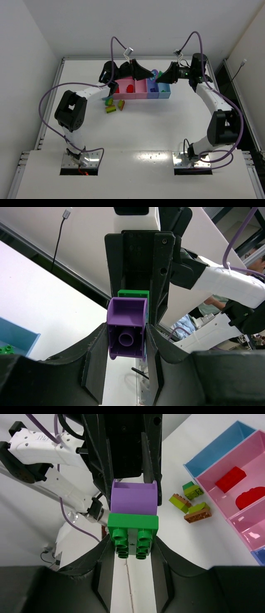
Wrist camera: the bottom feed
Hey, how wide's the red brick seen at (231, 478)? -> 3.7cm
Judging from the image, how far is the red brick seen at (231, 478) from the light blue tray seen at (223, 449)? -> 10.9cm
